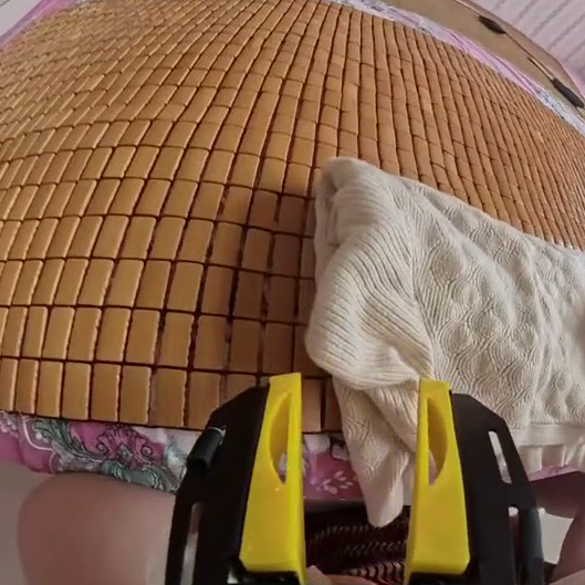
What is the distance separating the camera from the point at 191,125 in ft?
1.02

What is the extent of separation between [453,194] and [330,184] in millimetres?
184

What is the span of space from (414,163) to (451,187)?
0.179 ft

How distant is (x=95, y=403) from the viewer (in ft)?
0.64

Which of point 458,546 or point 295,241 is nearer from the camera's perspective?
point 458,546

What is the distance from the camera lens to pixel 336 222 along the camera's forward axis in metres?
0.22

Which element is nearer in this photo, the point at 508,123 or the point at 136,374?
the point at 136,374

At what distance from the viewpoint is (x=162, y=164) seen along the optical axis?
28.3 cm

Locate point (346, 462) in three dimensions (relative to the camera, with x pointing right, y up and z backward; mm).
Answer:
(39, -130, -212)

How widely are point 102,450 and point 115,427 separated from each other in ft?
0.08

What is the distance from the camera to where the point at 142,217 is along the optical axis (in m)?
0.26

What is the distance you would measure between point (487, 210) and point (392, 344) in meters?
0.28

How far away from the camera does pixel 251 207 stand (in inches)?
10.97

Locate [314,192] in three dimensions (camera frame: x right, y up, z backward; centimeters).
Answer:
(1.8, 9.5, -29.6)

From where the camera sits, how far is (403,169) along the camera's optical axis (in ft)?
1.10

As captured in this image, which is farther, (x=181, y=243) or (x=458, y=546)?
(x=181, y=243)

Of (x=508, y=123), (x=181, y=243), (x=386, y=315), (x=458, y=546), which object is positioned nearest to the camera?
(x=458, y=546)

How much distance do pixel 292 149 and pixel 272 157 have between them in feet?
0.08

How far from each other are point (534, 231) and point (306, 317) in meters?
0.36

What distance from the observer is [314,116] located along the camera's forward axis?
34.7cm

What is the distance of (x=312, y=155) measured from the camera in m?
0.32

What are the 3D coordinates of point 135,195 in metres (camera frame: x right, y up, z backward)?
(-0.141, 0.092, -0.266)

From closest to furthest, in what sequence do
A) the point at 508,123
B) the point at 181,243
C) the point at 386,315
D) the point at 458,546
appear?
1. the point at 458,546
2. the point at 386,315
3. the point at 181,243
4. the point at 508,123
